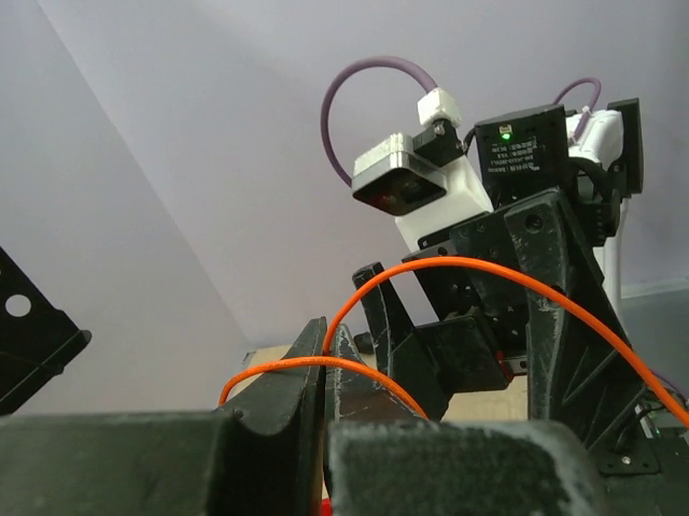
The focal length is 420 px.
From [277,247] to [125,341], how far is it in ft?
1.174

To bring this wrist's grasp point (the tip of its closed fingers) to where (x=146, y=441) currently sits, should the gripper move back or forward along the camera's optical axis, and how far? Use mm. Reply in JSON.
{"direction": "back", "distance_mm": 108}

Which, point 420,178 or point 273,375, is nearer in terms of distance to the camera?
point 273,375

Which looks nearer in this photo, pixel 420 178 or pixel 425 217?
pixel 420 178

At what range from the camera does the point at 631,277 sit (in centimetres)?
80.6

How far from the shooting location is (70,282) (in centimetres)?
72.2

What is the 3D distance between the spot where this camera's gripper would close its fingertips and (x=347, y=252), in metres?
0.770

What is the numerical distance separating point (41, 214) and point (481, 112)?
76.1 cm

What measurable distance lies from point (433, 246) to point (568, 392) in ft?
0.345

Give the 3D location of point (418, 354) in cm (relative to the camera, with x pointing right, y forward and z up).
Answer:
(4.0, 25.3, -5.6)

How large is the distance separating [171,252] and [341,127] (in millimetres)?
484

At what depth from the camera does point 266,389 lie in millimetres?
91

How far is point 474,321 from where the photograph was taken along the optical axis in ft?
0.781

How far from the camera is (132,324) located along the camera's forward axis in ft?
2.684

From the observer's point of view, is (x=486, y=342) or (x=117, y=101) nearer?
(x=486, y=342)

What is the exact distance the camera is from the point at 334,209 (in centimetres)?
86.7

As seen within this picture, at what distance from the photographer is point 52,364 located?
1.396 feet

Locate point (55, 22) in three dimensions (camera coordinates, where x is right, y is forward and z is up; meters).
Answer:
(-0.558, 0.783, 0.452)

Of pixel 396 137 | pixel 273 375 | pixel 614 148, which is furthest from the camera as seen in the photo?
pixel 614 148

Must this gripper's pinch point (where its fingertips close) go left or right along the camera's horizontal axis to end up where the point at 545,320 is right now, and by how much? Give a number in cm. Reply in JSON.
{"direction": "right", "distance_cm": 9.0}

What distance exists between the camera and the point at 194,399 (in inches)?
36.14

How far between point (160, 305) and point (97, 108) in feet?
1.391

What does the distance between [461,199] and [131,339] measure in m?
0.780

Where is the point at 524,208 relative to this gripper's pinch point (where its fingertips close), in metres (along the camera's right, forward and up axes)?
(0.085, 0.036, 0.048)

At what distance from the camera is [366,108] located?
0.737 metres

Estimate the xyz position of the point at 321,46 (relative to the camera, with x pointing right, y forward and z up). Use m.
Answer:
(-0.051, 0.704, 0.363)

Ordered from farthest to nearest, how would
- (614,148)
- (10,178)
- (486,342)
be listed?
(10,178), (614,148), (486,342)
